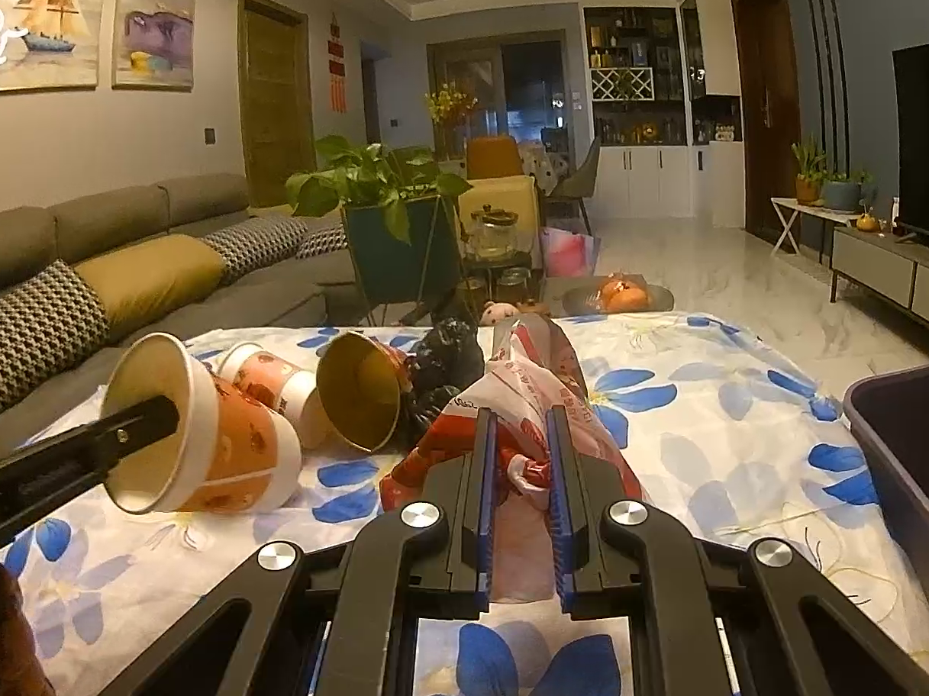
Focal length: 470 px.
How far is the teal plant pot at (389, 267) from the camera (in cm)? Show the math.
Physical size ≈ 16.5 cm
Opposite edges: (352, 257), (457, 244)
Size in pixels = √((457 - 352)² + (257 - 244)²) = 106 px
Distance = focal length · physical size / size in pixels = 470 · 16.5 / 106 = 73.2 cm
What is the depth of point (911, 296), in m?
1.37
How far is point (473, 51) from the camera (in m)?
4.60
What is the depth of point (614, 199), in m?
4.85
